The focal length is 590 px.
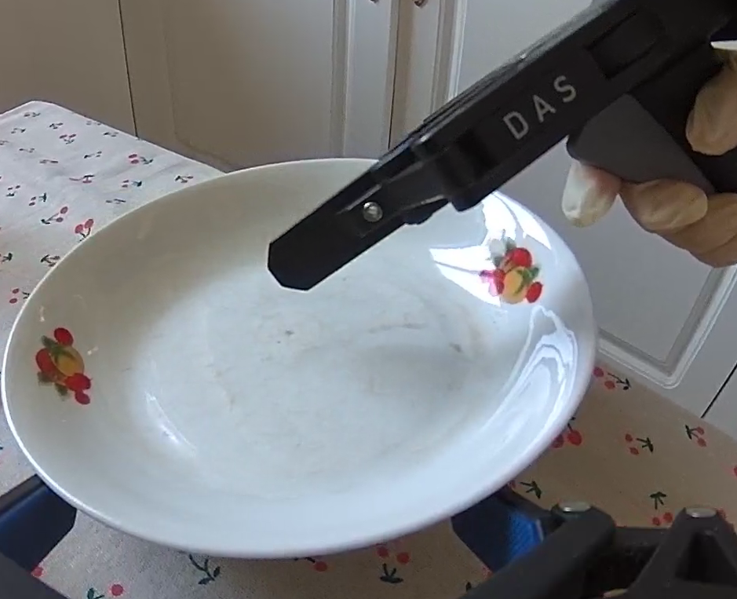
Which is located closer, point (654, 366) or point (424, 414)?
point (424, 414)

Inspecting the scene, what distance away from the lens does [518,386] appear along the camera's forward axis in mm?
163

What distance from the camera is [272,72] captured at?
889 millimetres

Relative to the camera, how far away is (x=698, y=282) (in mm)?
673

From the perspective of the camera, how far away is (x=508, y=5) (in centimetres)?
63.0

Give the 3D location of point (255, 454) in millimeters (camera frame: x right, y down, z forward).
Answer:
(-30, 42, 154)

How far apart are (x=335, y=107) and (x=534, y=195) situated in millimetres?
325

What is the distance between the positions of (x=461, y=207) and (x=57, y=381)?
120 millimetres

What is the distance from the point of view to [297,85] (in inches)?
34.56

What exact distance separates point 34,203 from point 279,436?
0.247 meters

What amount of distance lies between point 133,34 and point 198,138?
0.266 metres

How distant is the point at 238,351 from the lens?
0.604 feet

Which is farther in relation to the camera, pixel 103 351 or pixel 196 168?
pixel 196 168

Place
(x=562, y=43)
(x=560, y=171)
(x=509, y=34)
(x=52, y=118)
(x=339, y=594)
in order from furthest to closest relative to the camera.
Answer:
(x=560, y=171) > (x=509, y=34) > (x=52, y=118) > (x=339, y=594) > (x=562, y=43)

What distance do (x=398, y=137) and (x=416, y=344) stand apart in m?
0.682

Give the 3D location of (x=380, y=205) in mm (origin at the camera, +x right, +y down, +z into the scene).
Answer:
(3, -24, 150)

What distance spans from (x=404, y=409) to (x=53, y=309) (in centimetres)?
11.4

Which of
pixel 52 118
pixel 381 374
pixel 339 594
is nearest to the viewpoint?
pixel 339 594

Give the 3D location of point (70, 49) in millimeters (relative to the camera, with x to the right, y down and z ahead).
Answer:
(-554, -499, 952)

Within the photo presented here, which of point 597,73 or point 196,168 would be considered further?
point 196,168

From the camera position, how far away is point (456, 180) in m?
0.135

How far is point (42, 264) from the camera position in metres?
0.262

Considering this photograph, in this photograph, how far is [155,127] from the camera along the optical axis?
1152 millimetres
